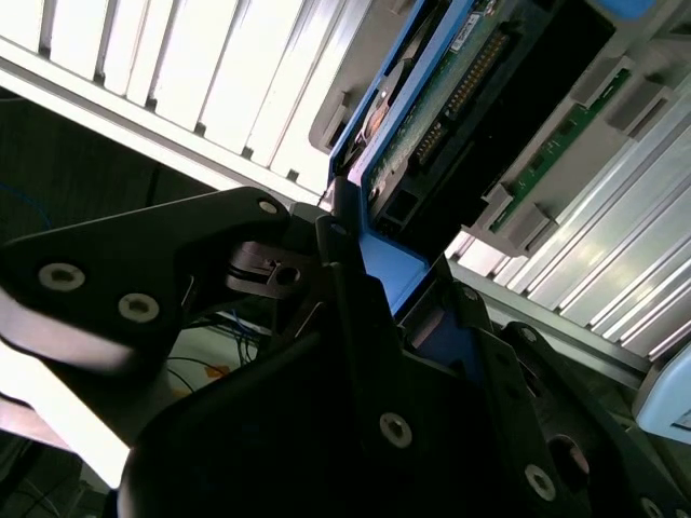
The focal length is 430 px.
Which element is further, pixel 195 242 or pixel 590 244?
pixel 590 244

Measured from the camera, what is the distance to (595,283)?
0.384m

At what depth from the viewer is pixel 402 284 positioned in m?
0.133

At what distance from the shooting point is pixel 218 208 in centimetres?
10.0

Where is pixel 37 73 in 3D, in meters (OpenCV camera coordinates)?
(-0.230, -0.137, 0.317)

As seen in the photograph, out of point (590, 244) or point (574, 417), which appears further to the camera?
point (590, 244)

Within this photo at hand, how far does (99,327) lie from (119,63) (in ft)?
1.032

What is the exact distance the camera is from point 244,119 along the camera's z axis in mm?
325

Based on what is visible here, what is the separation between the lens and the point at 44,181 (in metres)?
1.265

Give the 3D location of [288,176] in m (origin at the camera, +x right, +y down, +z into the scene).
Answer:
(-0.045, -0.066, 0.349)

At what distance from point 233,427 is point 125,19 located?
32.8 centimetres

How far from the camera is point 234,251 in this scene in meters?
0.102

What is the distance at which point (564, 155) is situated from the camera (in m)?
0.318

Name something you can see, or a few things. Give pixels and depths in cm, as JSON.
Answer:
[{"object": "disk", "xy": [454, 97], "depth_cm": 10.9}]

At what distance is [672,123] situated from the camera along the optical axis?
310 mm

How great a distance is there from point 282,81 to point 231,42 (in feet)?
0.140

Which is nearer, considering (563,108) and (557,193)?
(563,108)

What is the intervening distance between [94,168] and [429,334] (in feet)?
4.498
